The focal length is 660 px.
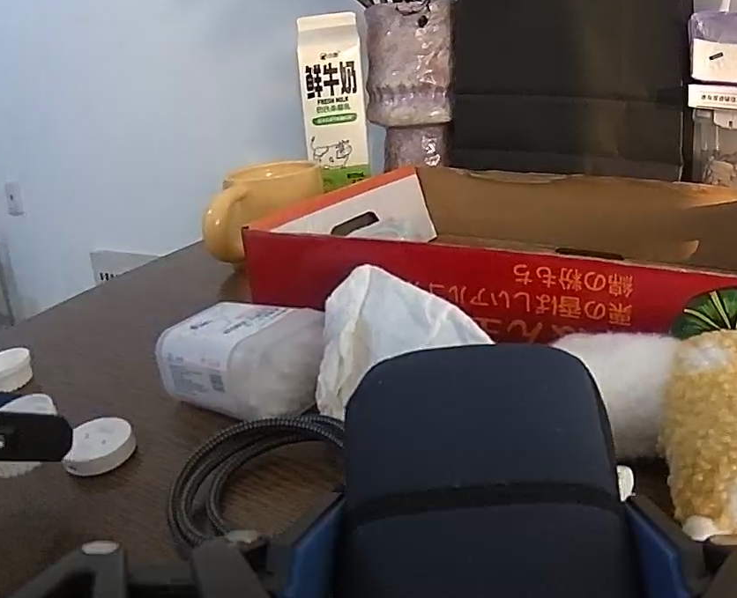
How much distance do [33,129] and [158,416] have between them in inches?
55.33

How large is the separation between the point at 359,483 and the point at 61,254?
1.598 metres

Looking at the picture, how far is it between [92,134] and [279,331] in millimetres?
1198

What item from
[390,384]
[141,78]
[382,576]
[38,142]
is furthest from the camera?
[38,142]

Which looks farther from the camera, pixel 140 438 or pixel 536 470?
pixel 140 438

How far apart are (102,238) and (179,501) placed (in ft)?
4.165

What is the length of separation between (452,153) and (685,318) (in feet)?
1.735

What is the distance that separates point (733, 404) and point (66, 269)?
5.257 feet

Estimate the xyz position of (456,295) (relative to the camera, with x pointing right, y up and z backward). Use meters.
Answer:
(0.045, 0.002, -0.337)

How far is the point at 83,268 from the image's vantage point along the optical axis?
1474 mm

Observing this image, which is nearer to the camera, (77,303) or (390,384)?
(390,384)

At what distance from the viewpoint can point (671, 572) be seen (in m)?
0.088

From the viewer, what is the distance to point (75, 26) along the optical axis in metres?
1.244

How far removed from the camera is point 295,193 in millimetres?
586

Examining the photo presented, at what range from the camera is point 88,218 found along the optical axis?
1.400 m

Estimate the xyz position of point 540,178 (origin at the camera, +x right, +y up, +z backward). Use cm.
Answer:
(13.9, 10.1, -52.2)

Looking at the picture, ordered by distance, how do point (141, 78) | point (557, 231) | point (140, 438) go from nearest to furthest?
point (140, 438) → point (557, 231) → point (141, 78)

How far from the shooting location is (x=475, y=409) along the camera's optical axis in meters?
0.133

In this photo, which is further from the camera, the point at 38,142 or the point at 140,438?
the point at 38,142

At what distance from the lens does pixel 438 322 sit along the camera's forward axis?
28.4 centimetres

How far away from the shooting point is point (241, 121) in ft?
3.458

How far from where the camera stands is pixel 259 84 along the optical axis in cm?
101.1

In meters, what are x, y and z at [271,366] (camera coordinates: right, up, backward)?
(-0.046, -0.031, -0.305)
